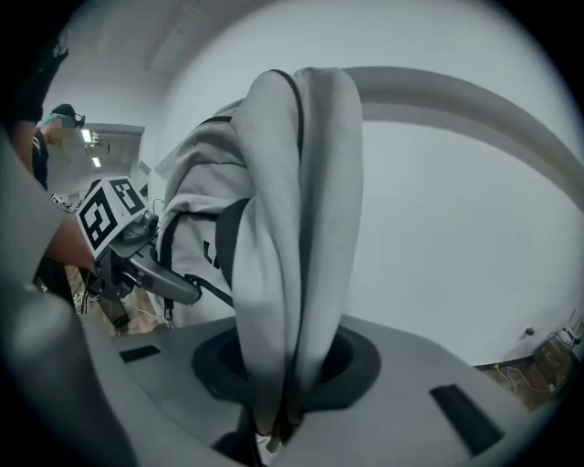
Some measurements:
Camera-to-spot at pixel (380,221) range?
It's 475 millimeters away.
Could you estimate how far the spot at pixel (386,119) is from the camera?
About 385 millimeters.
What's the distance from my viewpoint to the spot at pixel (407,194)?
Around 414 millimeters.
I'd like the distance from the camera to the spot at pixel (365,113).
The depth is 416 millimeters.
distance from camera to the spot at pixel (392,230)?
About 457 millimeters.
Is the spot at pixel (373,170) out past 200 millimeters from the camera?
yes
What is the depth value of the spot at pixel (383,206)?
Estimated at 465 millimeters.
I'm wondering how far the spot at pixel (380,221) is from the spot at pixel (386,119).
roughly 408 millimeters
